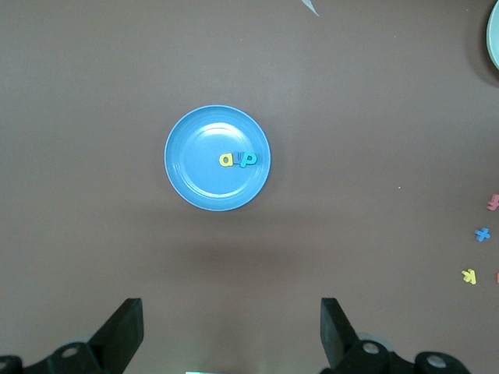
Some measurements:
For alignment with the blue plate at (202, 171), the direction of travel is left.
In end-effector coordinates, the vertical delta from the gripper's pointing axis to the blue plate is 6.1 cm up.
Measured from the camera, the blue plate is 58.3 cm away.
